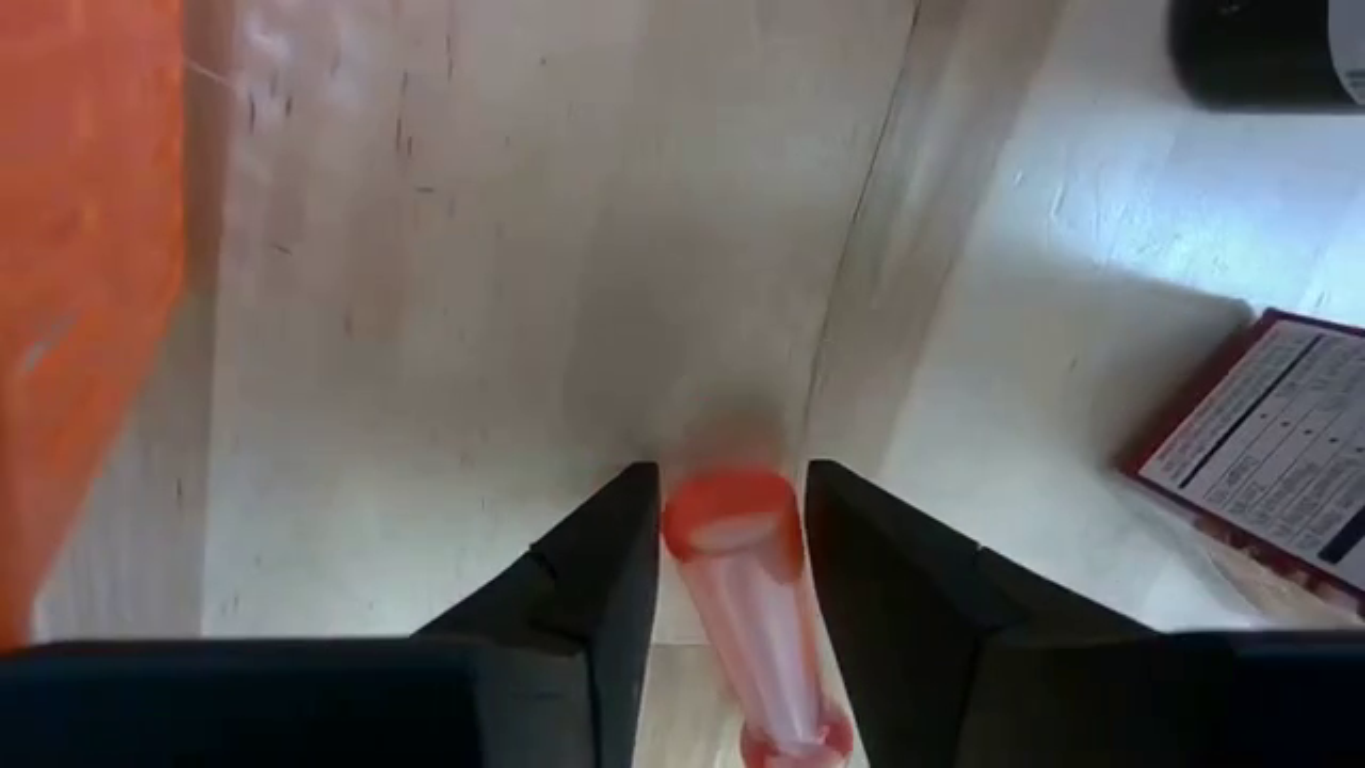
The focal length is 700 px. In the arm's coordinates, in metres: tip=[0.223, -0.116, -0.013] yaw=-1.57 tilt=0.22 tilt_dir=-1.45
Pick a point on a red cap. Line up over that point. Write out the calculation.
Red cap: pixel (694, 508)
Going straight down, the gripper lands at: (745, 497)
Gap right in the image ≈ -0.009 m
Gap up in the image ≈ 0.001 m
Image right, in the arm's axes = (cos(yaw), sin(yaw)) = (cos(-1.57), sin(-1.57)) = (0.001, -1.000)
Image up, in the arm's axes = (-sin(yaw), cos(yaw)) = (1.000, 0.001)
Move = gap right × image right + gap up × image up = -0.009 × (0.001, -1.000) + 0.001 × (1.000, 0.001) = (0.001, 0.009) m
New position = tip + move = (0.223, -0.116) + (0.001, 0.009) = (0.224, -0.107) m
Distance to move = √(0.001² + 0.009²) = 0.009 m
Lined up before moving (within 0.02 m)? 0.009 < 0.02, so yes
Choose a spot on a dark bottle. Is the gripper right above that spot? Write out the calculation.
Dark bottle: pixel (1270, 50)
Going straight down, the gripper lands at: (745, 497)
Gap right in the image ≈ 0.066 m
Gap up in the image ≈ 0.065 m
Image right, in the arm's axes = (cos(yaw), sin(yaw)) = (cos(-1.57), sin(-1.57)) = (0.001, -1.000)
Image up, in the arm's axes = (-sin(yaw), cos(yaw)) = (1.000, 0.001)
Move = gap right × image right + gap up × image up = 0.066 × (0.001, -1.000) + 0.065 × (1.000, 0.001) = (0.065, -0.066) m
New position = tip + move = (0.223, -0.116) + (0.065, -0.066) = (0.288, -0.182) m
Distance to move = √(0.065² + (-0.066)²) = 0.093 m
Lined up (within 0.02 m)? 0.093 ≥ 0.02, so no
